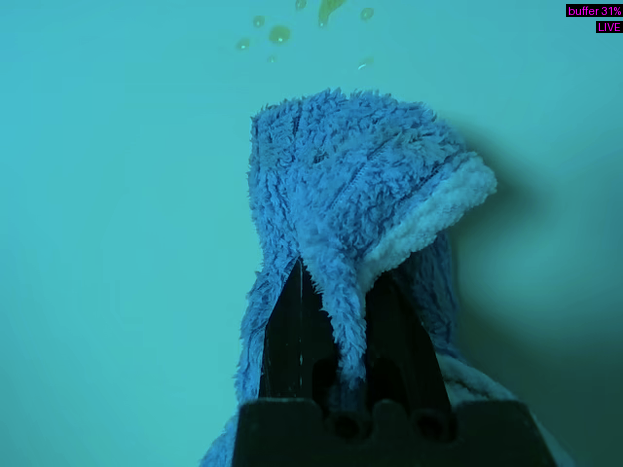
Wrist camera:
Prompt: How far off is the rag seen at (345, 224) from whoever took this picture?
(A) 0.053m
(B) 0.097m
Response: B

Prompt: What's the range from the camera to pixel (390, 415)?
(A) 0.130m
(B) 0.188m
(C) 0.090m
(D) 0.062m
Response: D

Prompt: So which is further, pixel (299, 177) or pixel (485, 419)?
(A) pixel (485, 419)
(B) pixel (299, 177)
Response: B

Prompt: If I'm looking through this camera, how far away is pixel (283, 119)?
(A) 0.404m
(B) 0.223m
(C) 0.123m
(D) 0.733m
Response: C

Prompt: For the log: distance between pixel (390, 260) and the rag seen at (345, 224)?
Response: 0.016m

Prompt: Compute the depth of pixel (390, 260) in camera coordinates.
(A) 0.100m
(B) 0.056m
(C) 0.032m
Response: A

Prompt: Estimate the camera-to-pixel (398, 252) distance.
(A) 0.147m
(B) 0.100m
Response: B

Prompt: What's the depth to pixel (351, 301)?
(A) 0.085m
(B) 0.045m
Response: A

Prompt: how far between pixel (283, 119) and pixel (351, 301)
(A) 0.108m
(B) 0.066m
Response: B

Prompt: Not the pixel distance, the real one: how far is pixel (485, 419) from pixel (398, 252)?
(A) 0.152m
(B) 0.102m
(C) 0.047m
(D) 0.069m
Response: C

